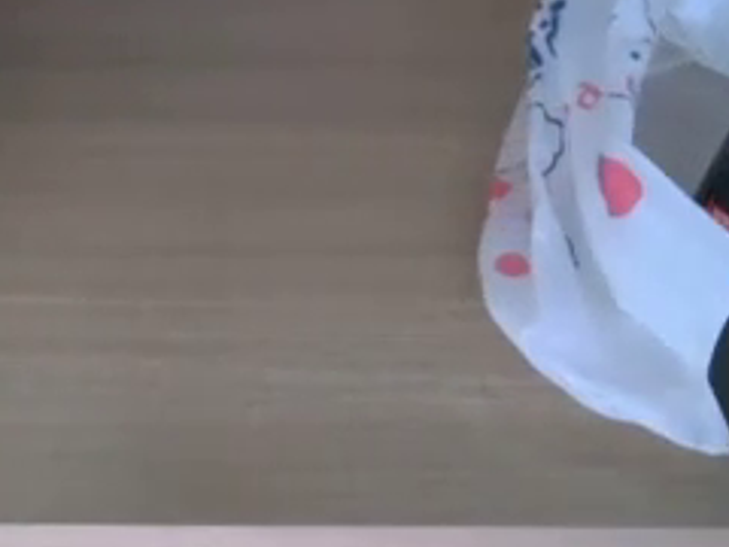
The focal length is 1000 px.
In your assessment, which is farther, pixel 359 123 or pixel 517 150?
pixel 359 123

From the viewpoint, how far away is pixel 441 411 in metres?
0.48

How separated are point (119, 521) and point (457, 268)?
0.22 m

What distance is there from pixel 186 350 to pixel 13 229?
12.3cm

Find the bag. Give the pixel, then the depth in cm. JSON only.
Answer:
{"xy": [639, 199], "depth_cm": 45.2}

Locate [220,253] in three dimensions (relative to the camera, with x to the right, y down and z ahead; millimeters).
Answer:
(-77, -9, 533)

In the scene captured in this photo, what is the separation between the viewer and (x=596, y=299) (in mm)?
477

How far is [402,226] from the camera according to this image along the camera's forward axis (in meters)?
0.56

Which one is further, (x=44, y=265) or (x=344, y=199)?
(x=344, y=199)

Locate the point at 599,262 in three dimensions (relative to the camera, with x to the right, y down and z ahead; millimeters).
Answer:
(101, -3, 477)

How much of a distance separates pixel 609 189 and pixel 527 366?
9.6 centimetres

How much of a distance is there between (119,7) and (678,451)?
427mm

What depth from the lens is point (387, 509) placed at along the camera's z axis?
1.465ft

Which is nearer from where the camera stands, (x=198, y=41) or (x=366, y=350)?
(x=366, y=350)

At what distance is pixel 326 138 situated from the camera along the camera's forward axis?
0.60 m

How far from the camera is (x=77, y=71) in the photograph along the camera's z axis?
616 mm

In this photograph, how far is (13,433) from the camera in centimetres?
44.8

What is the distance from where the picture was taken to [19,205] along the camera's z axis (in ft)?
1.77
